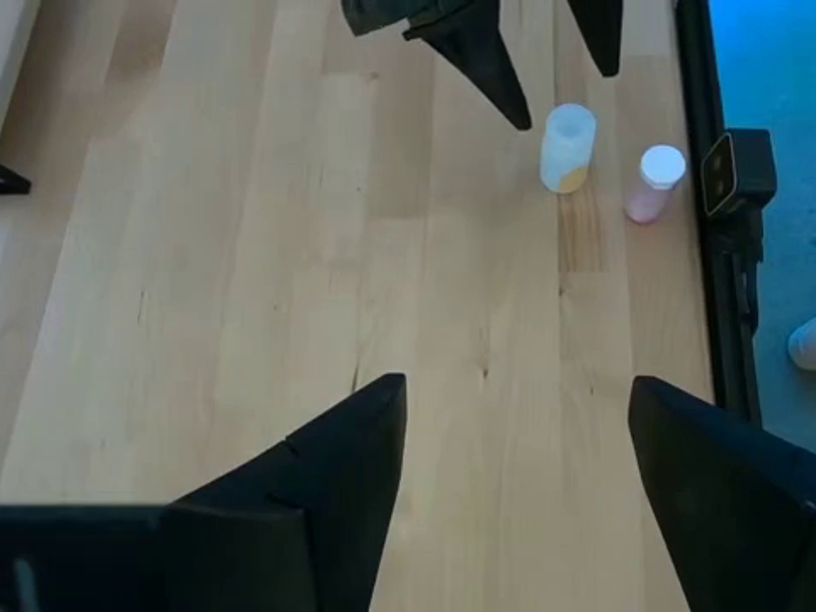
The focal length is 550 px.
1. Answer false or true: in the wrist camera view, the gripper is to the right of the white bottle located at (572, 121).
False
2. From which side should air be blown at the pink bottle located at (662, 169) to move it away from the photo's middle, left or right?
Left
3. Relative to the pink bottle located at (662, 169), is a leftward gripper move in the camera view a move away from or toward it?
Away from
